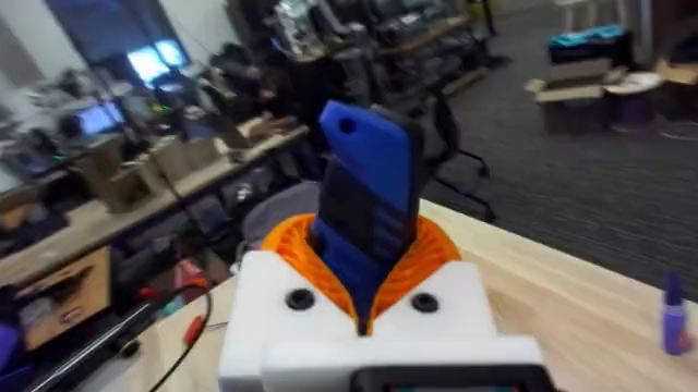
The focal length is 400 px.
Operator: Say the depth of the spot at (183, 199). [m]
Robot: Looks like 2.018 metres.
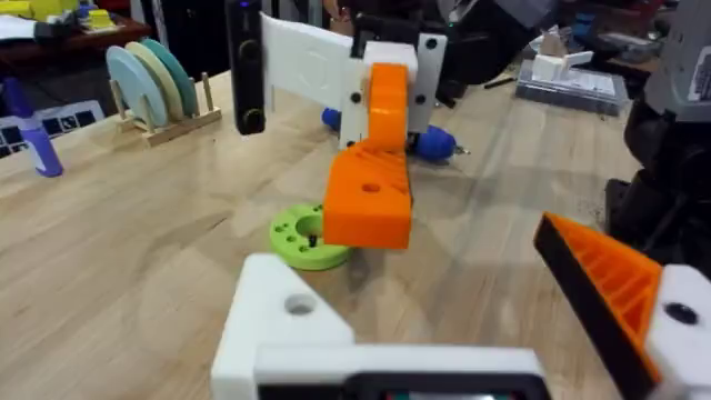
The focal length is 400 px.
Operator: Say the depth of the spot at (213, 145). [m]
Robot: Looks like 0.579 metres.
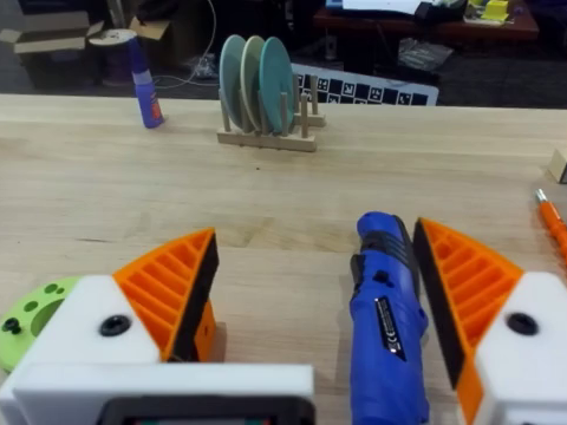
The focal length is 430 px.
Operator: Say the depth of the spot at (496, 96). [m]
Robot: Looks like 2.376 metres.
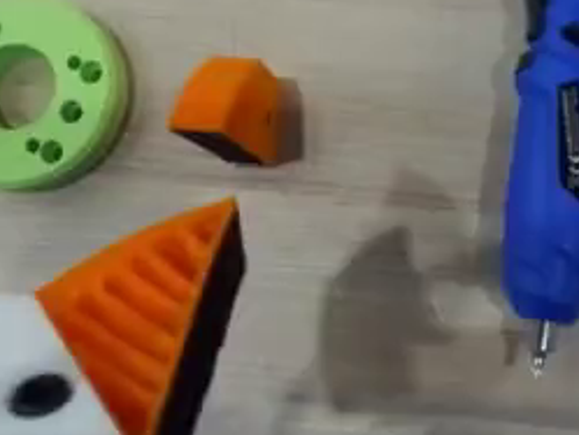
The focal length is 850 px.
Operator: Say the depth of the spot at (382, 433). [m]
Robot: Looks like 0.373 metres.
